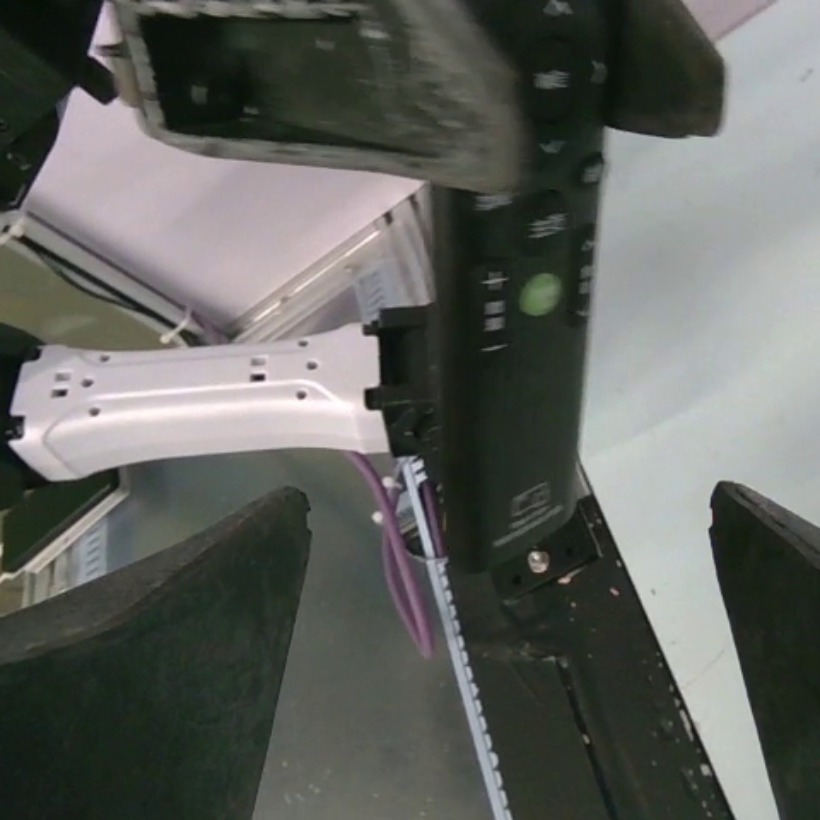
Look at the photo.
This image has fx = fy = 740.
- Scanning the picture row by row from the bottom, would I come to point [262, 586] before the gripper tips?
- Yes.
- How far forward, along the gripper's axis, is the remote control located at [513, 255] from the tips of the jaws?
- 2.4 cm from the fingertips.
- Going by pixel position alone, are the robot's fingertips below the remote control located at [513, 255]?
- Yes.
